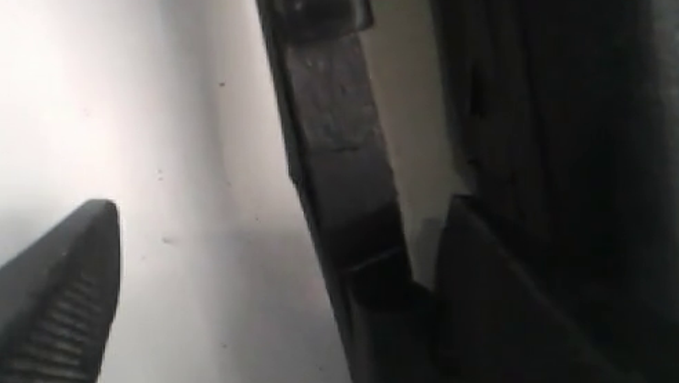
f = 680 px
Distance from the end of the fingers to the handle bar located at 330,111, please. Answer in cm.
3.0
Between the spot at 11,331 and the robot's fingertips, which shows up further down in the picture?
the spot at 11,331
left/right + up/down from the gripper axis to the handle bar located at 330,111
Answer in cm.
right 0.7, up 2.8
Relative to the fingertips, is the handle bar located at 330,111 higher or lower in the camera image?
higher
